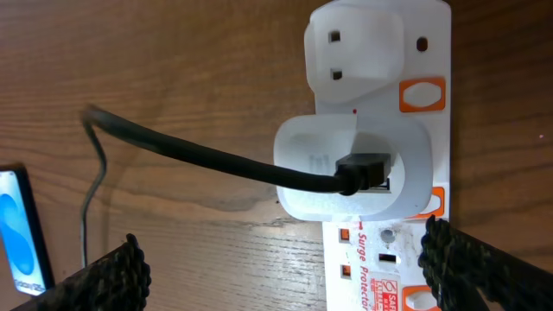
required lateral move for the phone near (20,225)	left
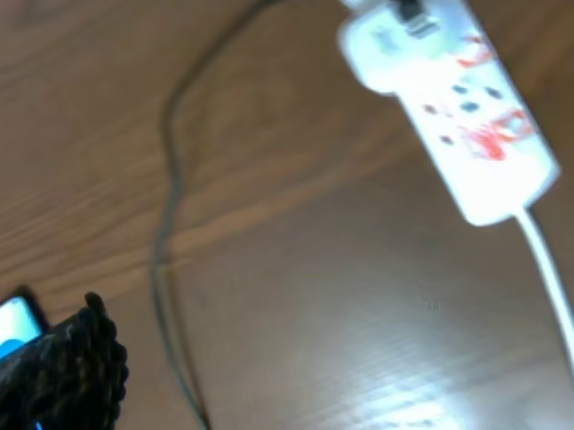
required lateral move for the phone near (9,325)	left
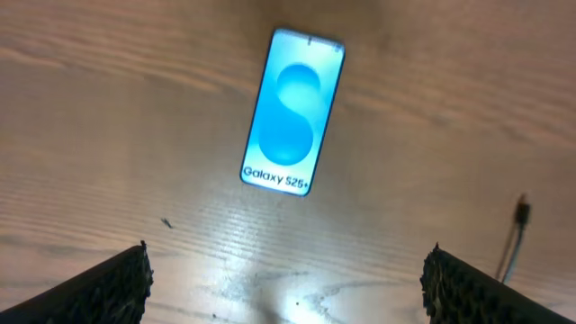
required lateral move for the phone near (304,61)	right
